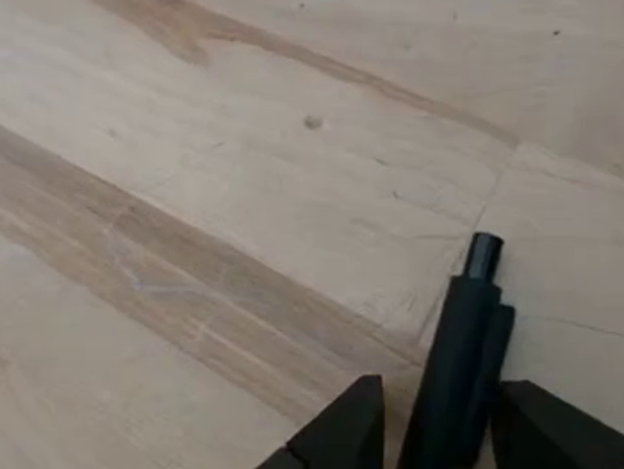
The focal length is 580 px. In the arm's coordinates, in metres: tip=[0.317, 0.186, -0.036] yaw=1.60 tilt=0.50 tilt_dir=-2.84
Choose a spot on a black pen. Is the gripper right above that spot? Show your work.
Black pen: at (451, 370)
Where the gripper would land: (436, 395)
Offset right in the picture ≈ 0.003 m
Offset up in the picture ≈ 0.005 m
Picture right, in the arm's axes = (cos(yaw), sin(yaw)) = (cos(1.60), sin(1.60)) = (-0.029, 1.000)
Picture up, in the arm's axes = (-sin(yaw), cos(yaw)) = (-1.000, -0.029)
Move = offset right · picture right + offset up · picture up = 0.003 · (-0.029, 1.000) + 0.005 · (-1.000, -0.029) = (-0.005, 0.003) m
New position = tip + move = (0.317, 0.186) + (-0.005, 0.003) = (0.312, 0.189) m
Distance to move = √((-0.005)² + 0.003²) = 0.006 m
Lined up (within 0.02 m)? 0.006 < 0.02, so yes
